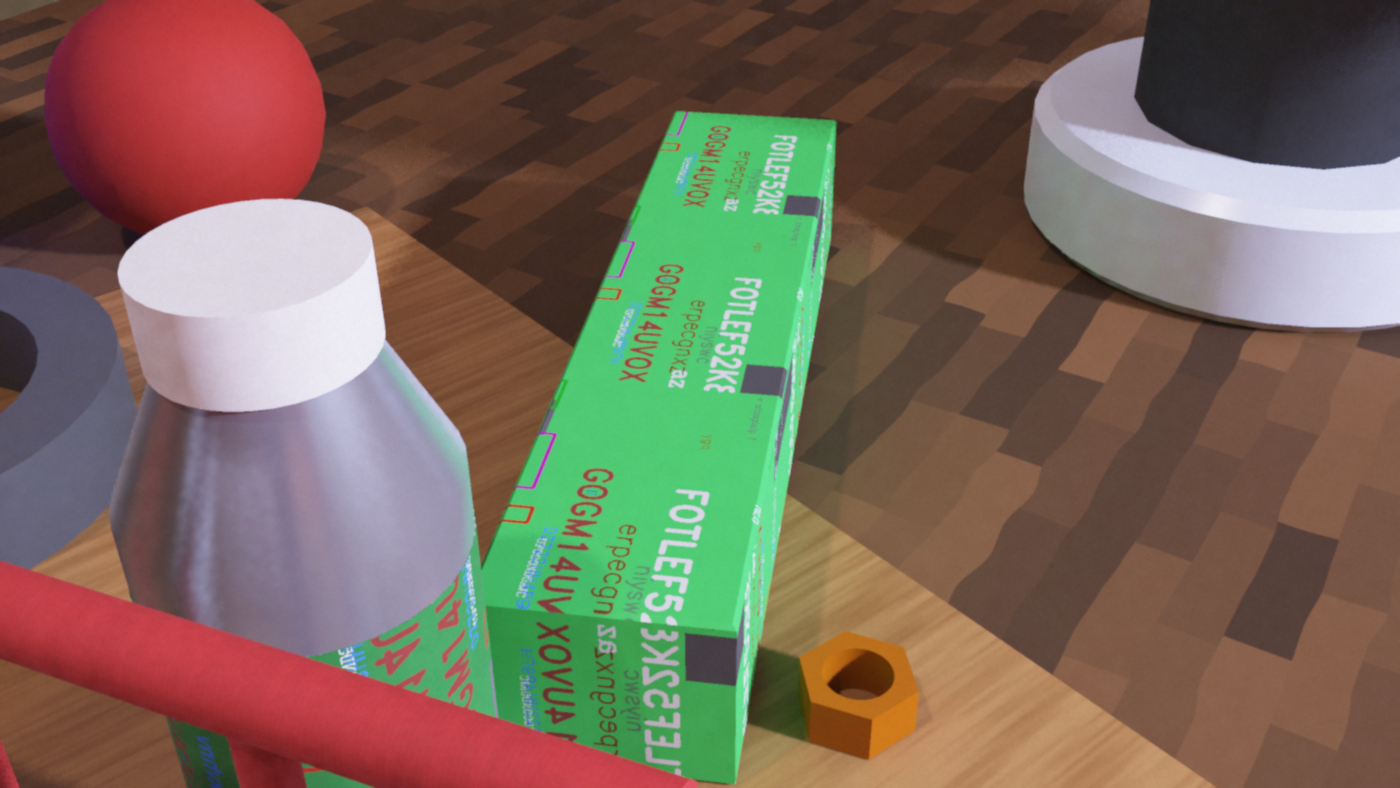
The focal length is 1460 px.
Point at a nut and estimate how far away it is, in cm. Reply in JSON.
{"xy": [860, 672], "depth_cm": 26.8}
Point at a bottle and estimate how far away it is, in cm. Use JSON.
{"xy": [293, 464], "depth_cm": 17.7}
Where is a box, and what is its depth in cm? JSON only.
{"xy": [669, 457], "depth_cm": 26.9}
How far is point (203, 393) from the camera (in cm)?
17.2
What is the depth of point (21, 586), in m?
0.149
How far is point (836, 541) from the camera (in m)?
0.306
